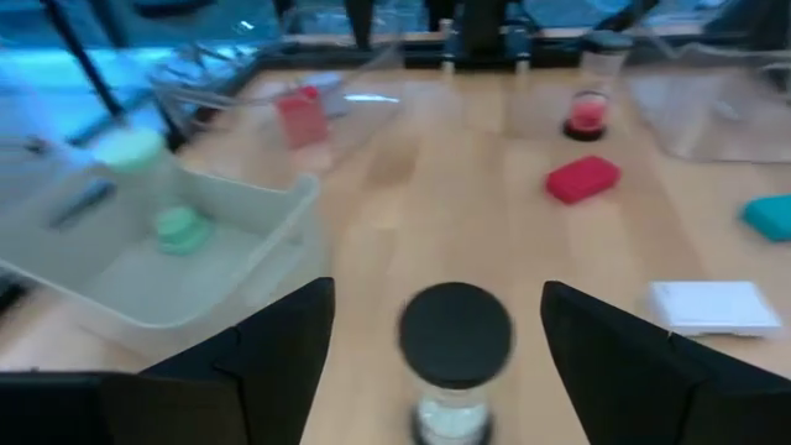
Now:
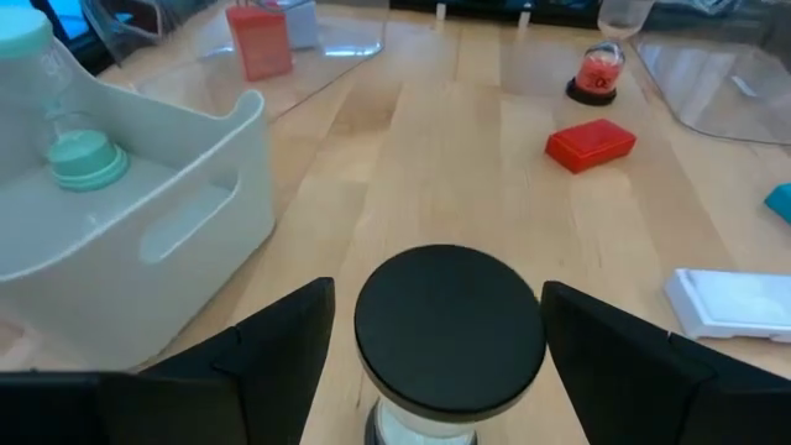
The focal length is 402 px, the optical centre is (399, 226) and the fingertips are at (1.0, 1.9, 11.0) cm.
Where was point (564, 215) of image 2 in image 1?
[560, 243]
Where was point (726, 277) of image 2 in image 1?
[695, 286]
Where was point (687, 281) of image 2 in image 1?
[661, 291]
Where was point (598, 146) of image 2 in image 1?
[588, 181]
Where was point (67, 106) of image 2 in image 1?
[167, 192]
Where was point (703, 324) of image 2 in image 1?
[672, 325]
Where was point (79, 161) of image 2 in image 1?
[180, 232]
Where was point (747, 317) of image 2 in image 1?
[711, 317]
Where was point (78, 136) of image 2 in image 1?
[175, 213]
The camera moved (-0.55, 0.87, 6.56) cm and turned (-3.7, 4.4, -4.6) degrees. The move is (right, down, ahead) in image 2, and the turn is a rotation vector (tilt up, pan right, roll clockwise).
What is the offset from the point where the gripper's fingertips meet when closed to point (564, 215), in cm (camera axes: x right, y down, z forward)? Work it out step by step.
In image 1: (560, 243)
Lens distortion: small
Corrected for the turn = (560, 243) rotated by (3.7, -4.4, 4.6) degrees = (524, 228)
Parallax in x = 524 - 564 = -40 px
Pixels from centre = 524 - 399 = 125 px
Depth = (focal length * move right - pixels from centre * move ahead) / parallax = (402 * (-0.55) - 125 * 6.56) / (-40) = (-221.1 - 820) / (-40) = -1041.1 / (-40) = 26.0 cm
Right of the camera = (x - centre x) * depth / focal length = (564 - 399) * 26.0 / 402 = 10.7 cm
Down from the camera = (y - centre y) * depth / focal length = (215 - 226) * 26.0 / 402 = -0.7 cm
Offset = (right, down, depth) - fingertips = (10.7, -0.7, 26.0) - (1.0, 1.9, 11.0) = (9.7, -2.6, 15.0) cm
Would closing now pinch that exact spot? no
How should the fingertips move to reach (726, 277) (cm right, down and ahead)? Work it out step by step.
In image 1: (695, 286)
Lens distortion: small
Corrected for the turn = (695, 286) rotated by (3.7, -4.4, 4.6) degrees = (643, 278)
Parallax in x = 643 - 726 = -83 px
Pixels from centre = 643 - 399 = 244 px
Depth = (focal length * move right - pixels from centre * move ahead) / parallax = (402 * (-0.55) - 244 * 6.56) / (-83) = (-221.1 - 1600.64) / (-83) = -1821.74 / (-83) = 21.9 cm
Right of the camera ~ 18.1 cm
Down from the camera ~ 2.8 cm
Offset = (right, down, depth) - fingertips = (18.1, 2.8, 21.9) - (1.0, 1.9, 11.0) = (17.1, 0.9, 10.9) cm
Would closing now pinch that exact spot? no
